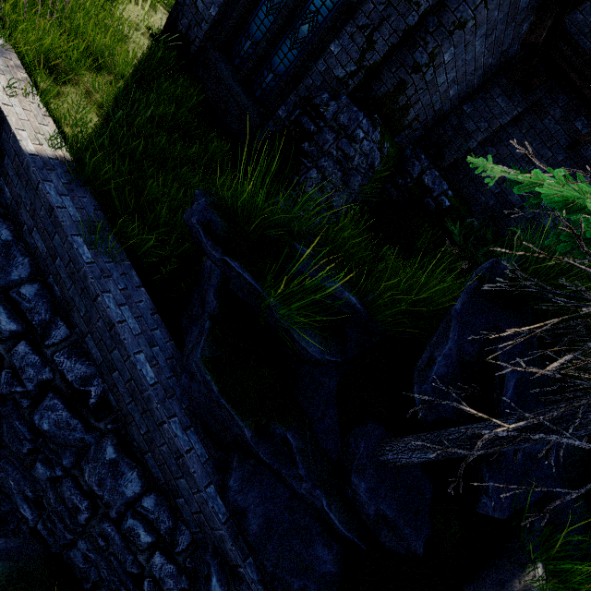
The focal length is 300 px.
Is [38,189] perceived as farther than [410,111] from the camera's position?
No

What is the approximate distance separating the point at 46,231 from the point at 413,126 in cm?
754

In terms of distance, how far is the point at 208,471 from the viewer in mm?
2969

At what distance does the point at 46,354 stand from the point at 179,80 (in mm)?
6164

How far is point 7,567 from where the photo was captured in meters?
3.14

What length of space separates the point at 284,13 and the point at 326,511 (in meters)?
8.48

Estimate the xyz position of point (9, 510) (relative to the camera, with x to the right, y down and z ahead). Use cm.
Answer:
(-379, 284, 391)

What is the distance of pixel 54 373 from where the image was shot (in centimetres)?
338

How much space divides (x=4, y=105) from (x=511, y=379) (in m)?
6.13

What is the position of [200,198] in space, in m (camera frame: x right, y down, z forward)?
(-1.08, -1.11, 3.38)

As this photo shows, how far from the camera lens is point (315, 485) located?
2.79 metres

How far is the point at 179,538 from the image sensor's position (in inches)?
121

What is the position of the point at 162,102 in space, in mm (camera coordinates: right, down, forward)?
(-2419, -3515, 5395)

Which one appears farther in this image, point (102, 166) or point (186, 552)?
point (102, 166)

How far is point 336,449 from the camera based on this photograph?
9.99 feet

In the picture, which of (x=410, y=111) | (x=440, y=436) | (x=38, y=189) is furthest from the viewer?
(x=410, y=111)

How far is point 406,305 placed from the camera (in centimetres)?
335

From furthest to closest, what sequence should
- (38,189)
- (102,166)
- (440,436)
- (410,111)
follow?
(410,111) → (102,166) → (38,189) → (440,436)

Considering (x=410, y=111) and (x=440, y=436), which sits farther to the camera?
(x=410, y=111)

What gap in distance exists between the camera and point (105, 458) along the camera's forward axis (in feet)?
10.5

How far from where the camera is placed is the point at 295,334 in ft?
9.21

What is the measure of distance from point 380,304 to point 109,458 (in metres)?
3.53

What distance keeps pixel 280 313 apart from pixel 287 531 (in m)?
2.09
